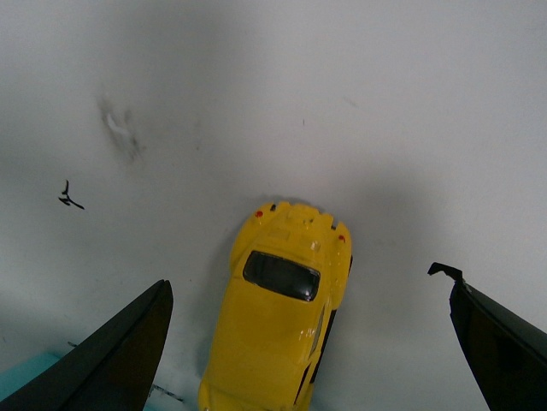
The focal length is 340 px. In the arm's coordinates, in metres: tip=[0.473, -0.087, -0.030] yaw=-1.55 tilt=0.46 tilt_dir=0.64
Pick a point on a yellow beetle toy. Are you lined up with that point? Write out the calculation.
Yellow beetle toy: pixel (278, 321)
Where the gripper would land: (310, 268)
Gap right in the image ≈ -0.009 m
Gap up in the image ≈ -0.018 m
Image right, in the arm's axes = (cos(yaw), sin(yaw)) = (cos(-1.55), sin(-1.55)) = (0.021, -1.000)
Image up, in the arm's axes = (-sin(yaw), cos(yaw)) = (1.000, 0.021)
Move = gap right · image right + gap up · image up = -0.009 · (0.021, -1.000) + (-0.018) · (1.000, 0.021) = (-0.018, 0.009) m
New position = tip + move = (0.473, -0.087) + (-0.018, 0.009) = (0.455, -0.078) m
Distance to move = √((-0.018)² + 0.009²) = 0.02012 m
Lined up (within 0.02 m)? 0.02012 ≥ 0.02, so no
